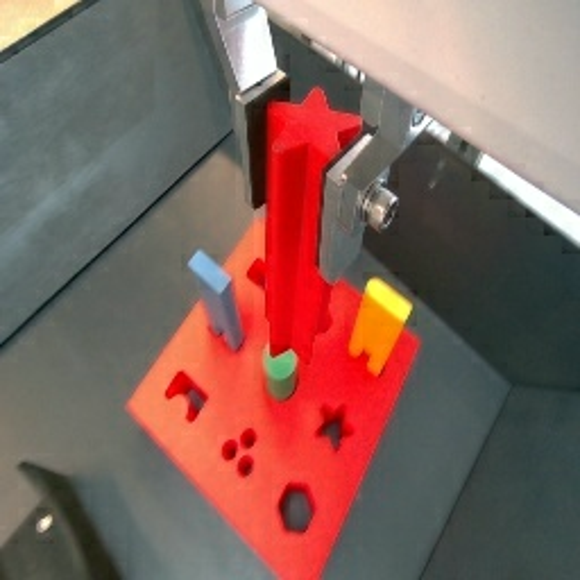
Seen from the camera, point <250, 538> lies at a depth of 32.5 cm.
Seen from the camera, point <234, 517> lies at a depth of 33.2 cm.
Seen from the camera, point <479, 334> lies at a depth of 42.1 cm.
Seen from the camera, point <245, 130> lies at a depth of 13.5 cm.
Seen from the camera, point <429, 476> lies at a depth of 38.9 cm.
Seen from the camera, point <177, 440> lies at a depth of 35.9 cm.
